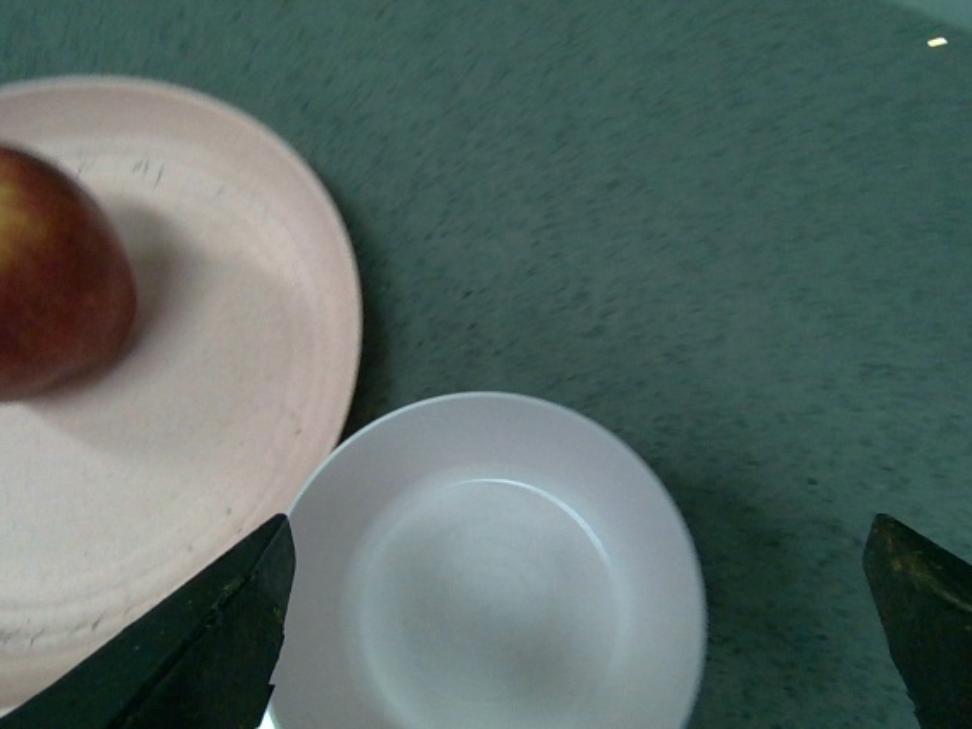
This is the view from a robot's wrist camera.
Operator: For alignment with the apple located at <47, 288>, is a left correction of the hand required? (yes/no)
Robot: Yes
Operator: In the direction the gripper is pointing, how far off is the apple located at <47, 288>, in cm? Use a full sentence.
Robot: The remaining forward travel before the fingers are even with the apple located at <47, 288> is 10.7 centimeters.
